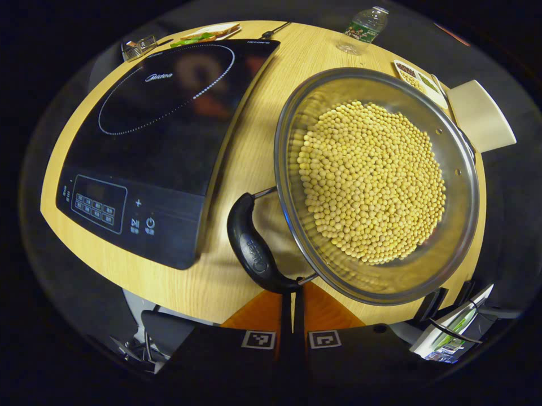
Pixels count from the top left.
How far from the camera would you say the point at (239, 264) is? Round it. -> It's 17 cm away.
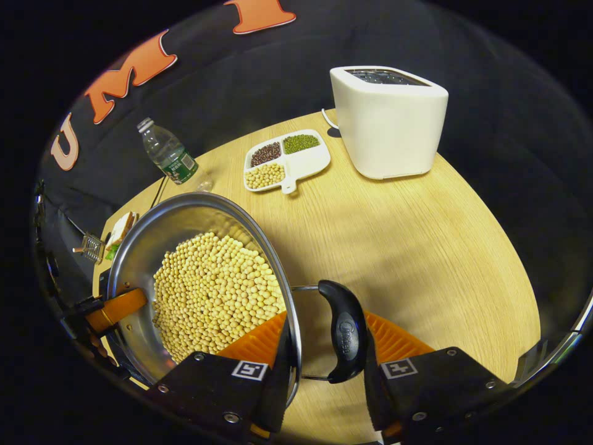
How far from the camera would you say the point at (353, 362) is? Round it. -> It's 8 cm away.
